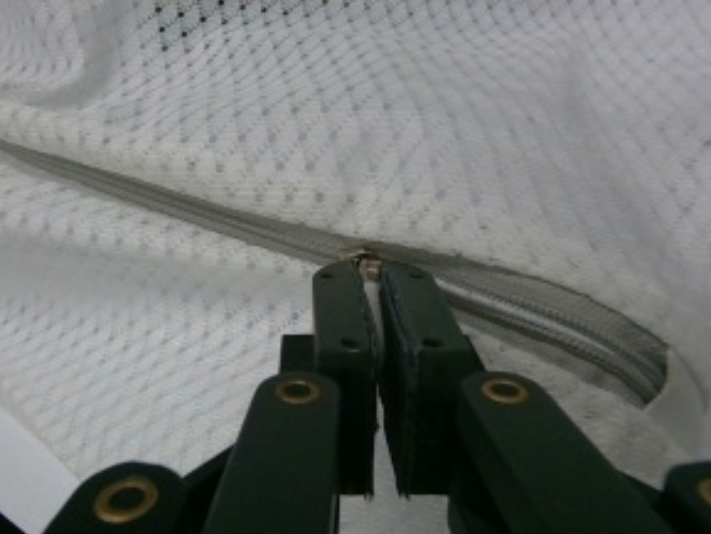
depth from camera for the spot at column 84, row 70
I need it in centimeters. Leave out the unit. 15.8
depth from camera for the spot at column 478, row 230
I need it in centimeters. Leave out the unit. 10.7
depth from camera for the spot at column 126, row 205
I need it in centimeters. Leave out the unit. 15.4
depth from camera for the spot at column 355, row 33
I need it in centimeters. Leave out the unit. 16.9
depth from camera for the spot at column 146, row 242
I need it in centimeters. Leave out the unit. 14.3
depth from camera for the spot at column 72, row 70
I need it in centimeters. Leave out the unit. 15.8
